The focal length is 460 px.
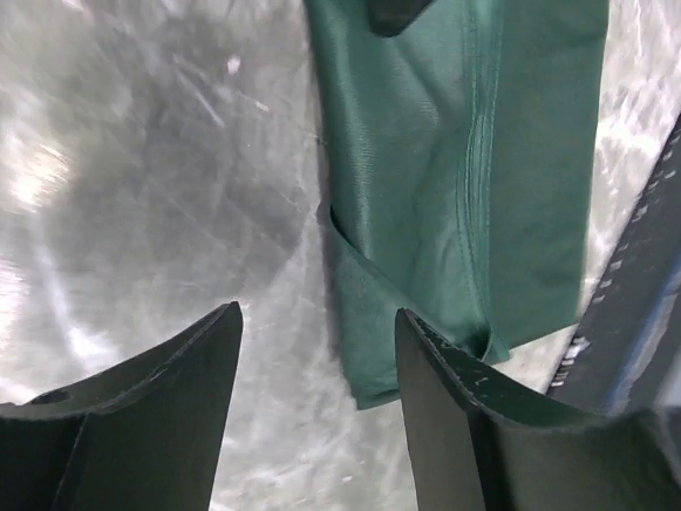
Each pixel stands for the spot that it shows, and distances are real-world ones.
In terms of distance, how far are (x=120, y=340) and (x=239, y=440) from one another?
0.241 ft

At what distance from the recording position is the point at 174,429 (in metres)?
0.090

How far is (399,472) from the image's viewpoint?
259mm

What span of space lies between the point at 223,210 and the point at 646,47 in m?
0.259

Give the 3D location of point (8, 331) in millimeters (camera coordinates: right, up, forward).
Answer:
(-120, -27, 162)

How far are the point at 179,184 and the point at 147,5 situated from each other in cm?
6.3

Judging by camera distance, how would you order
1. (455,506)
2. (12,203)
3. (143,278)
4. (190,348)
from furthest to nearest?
(143,278) > (12,203) > (190,348) > (455,506)

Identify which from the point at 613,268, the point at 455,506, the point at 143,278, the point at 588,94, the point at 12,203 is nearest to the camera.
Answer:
the point at 455,506

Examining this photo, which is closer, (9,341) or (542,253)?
(9,341)

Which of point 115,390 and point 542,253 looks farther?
point 542,253

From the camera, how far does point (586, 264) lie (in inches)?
11.23

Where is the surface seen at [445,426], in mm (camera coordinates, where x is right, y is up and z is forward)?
(19, -30, 81)

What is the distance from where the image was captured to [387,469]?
0.254 meters

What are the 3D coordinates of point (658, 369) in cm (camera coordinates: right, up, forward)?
(23.6, -8.5, 33.8)

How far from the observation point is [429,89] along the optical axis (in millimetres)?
205

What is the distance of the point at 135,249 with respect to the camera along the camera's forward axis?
17.4 centimetres

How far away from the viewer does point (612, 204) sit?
0.931ft

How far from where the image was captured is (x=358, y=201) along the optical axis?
0.202 m

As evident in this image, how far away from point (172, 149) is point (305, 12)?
75 mm

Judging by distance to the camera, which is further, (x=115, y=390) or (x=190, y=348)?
(x=190, y=348)

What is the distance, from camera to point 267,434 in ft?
0.712

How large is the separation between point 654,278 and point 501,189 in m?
0.161

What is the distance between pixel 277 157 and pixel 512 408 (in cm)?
14.4
